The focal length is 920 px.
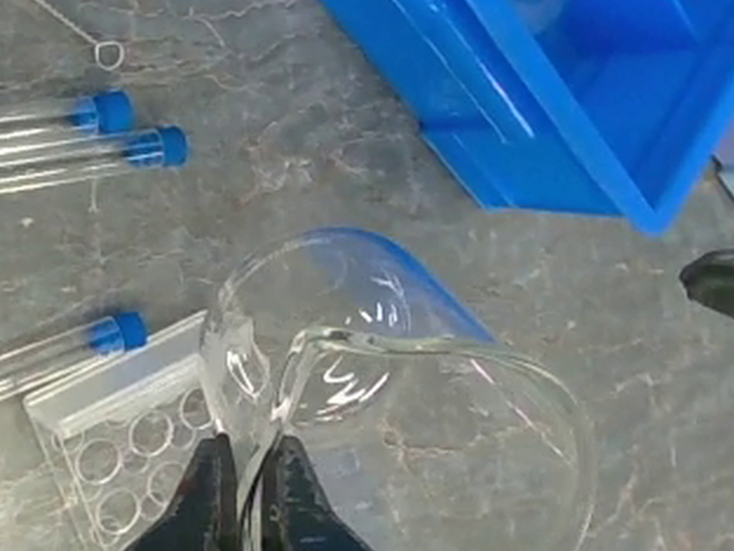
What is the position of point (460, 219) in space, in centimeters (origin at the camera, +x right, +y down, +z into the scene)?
(3.9, -2.3, 40.2)

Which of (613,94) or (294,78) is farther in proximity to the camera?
(613,94)

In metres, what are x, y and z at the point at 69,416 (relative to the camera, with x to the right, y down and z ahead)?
(-0.091, 0.043, 0.271)

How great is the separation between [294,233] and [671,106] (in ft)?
0.501

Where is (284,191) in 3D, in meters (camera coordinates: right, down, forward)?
(-0.031, -0.031, 0.345)

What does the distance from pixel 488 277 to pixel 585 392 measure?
9.5 centimetres

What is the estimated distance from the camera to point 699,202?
1.665 feet

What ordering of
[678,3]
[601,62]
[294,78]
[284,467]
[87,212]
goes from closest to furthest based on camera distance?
1. [284,467]
2. [87,212]
3. [294,78]
4. [678,3]
5. [601,62]

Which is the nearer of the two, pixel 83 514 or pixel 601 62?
pixel 83 514

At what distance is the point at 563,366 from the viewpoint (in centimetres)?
45.5

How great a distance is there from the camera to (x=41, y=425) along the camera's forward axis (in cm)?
29.4

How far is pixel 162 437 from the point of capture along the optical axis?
12.65 inches

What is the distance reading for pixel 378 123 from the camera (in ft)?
1.209

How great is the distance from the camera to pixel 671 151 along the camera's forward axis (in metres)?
0.356

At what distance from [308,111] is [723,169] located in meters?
0.261

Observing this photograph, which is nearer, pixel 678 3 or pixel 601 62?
pixel 678 3

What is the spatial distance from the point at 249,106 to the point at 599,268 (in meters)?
0.210

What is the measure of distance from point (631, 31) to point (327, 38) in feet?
0.426

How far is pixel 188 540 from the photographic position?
0.097m

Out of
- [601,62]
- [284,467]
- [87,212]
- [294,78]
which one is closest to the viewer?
[284,467]

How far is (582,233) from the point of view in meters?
0.452

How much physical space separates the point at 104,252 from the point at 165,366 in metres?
0.046

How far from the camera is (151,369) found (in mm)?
289
